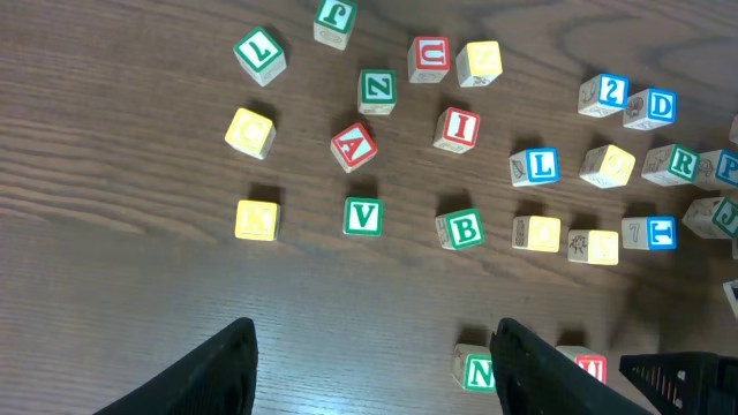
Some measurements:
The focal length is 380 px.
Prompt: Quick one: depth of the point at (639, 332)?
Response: Approximately 37.0 centimetres

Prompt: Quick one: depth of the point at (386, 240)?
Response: Approximately 34.1 centimetres

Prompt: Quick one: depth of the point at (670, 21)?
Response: Approximately 39.6 centimetres

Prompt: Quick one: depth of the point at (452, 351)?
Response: Approximately 34.4 centimetres

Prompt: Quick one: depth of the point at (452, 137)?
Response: Approximately 32.4 centimetres

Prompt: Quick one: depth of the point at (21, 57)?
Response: Approximately 31.0 centimetres

